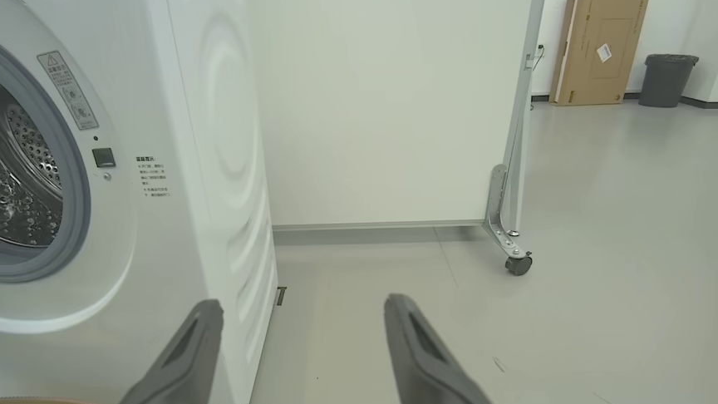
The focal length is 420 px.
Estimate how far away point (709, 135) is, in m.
1.957
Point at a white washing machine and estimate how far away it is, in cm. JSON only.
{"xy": [49, 71], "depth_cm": 42.4}
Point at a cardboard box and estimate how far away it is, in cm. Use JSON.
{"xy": [602, 10], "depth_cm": 243.4}
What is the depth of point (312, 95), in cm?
102.7
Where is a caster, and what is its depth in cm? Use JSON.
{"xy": [518, 266], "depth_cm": 103.5}
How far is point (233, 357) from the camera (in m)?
0.639
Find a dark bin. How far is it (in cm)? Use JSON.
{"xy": [669, 68], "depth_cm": 250.6}
